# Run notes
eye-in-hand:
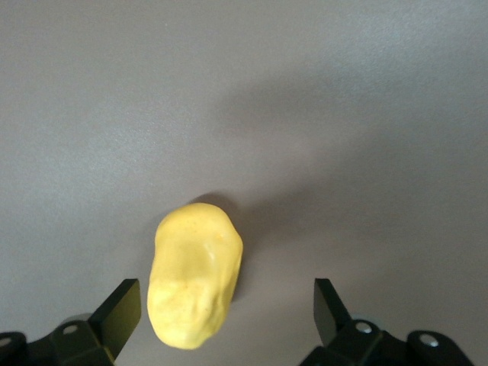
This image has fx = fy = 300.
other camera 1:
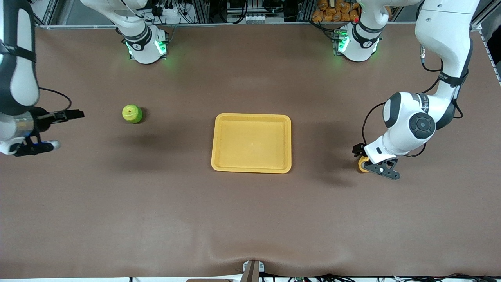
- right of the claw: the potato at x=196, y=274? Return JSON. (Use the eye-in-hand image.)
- {"result": false}
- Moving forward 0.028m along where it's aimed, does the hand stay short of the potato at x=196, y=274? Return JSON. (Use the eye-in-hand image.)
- {"result": false}
